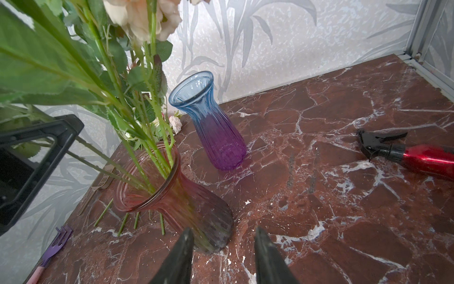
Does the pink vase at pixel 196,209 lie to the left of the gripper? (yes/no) Yes.
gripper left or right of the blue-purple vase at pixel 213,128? Right.
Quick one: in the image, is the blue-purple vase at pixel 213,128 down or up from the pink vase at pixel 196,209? Up.
